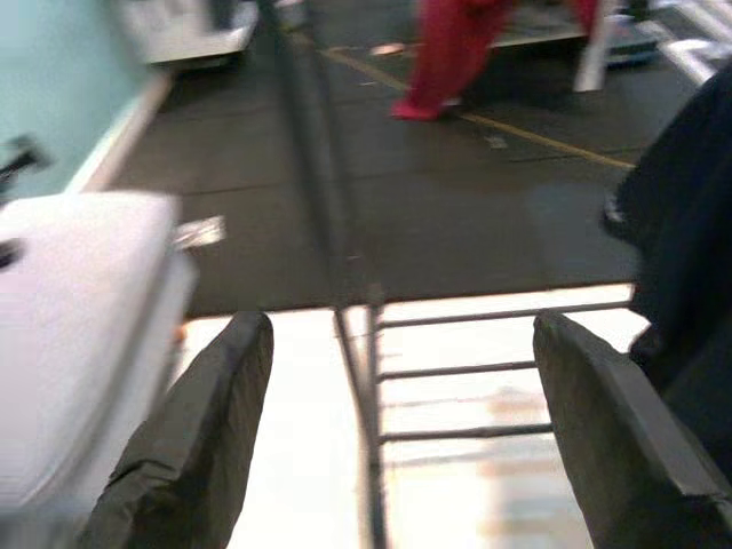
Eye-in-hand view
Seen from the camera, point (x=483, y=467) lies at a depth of 77 cm.
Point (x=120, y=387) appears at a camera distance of 65 cm.
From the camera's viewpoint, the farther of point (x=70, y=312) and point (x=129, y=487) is point (x=70, y=312).
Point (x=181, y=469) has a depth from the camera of 7 cm.
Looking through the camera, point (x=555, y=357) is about 10 cm away.
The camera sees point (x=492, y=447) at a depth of 79 cm.
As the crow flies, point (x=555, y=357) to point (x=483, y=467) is 75 cm.
